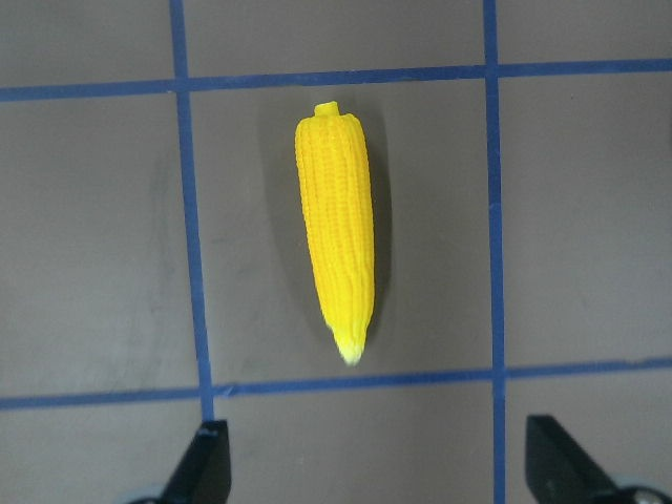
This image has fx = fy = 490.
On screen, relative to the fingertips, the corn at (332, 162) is higher.
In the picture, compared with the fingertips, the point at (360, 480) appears lower.
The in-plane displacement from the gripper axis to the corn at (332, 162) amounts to 0.017 m left and 0.101 m up.
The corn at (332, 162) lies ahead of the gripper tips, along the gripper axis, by 0.181 m.
